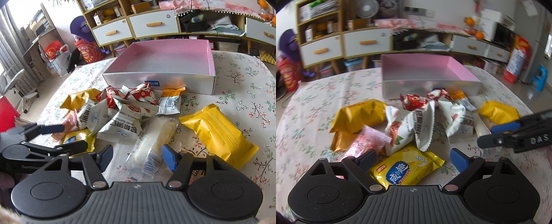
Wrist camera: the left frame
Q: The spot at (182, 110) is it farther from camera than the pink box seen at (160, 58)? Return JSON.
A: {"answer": false}
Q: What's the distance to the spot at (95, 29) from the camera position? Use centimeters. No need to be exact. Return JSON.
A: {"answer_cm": 94}
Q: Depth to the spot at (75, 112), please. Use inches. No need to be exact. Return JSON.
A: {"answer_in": 10}
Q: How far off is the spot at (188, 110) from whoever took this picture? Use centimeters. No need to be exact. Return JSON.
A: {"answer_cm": 21}
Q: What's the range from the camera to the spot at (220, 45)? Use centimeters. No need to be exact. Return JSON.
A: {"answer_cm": 75}
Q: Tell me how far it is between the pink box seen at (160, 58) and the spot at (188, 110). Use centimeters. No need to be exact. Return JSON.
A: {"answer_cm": 21}
